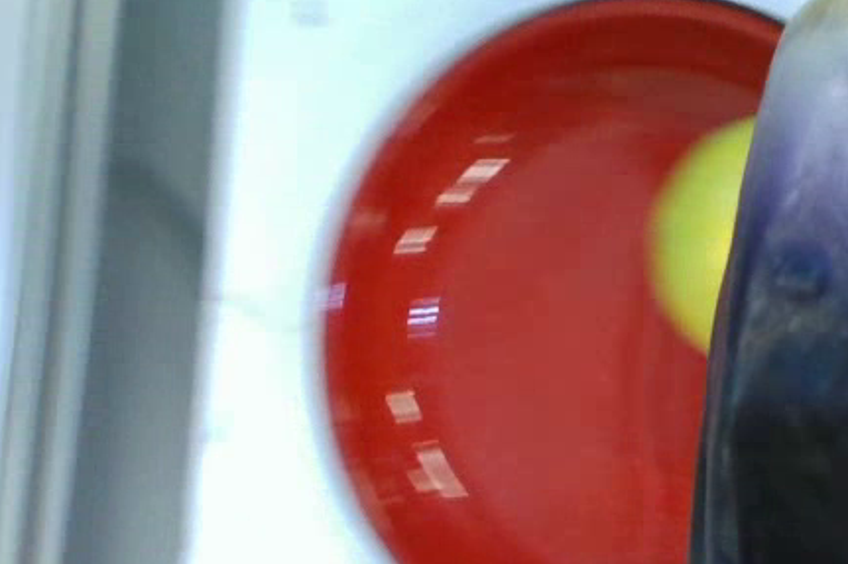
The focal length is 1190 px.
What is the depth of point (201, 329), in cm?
52.4
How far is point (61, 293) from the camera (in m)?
0.548
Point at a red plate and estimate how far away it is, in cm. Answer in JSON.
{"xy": [516, 392], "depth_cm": 46.7}
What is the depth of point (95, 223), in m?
0.547
